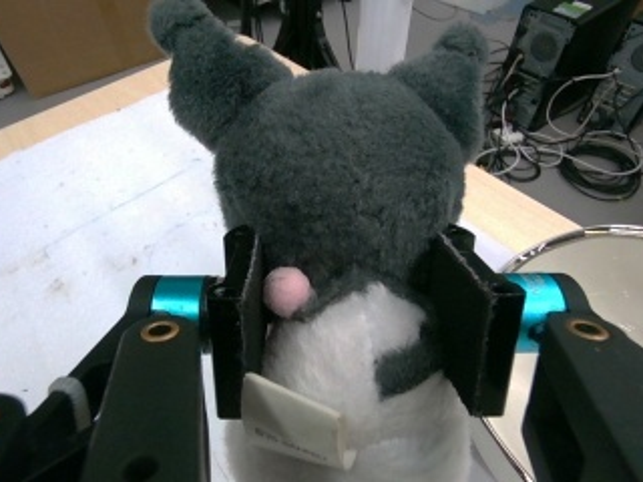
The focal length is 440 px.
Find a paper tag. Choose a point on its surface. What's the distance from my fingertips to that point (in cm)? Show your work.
Where the fingertips would meet: pixel (333, 266), depth ~ 11.2 cm
Paper tag: pixel (292, 426), depth ~ 7.0 cm
Ahead = object depth - fingertip depth = 7.0 - 11.2 = -4.2 cm
Right of the fingertips ~ -1.0 cm
Down from the fingertips ~ 2.4 cm
Total distance = sqrt(ahead**2 + right**2 + down**2) = sqrt((-4.2)**2 + (-1.0)**2 + 2.4**2) = 4.9 cm
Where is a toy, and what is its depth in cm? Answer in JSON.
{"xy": [342, 147], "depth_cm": 7.5}
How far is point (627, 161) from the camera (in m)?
1.31
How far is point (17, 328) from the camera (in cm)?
28.7
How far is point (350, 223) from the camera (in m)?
0.08
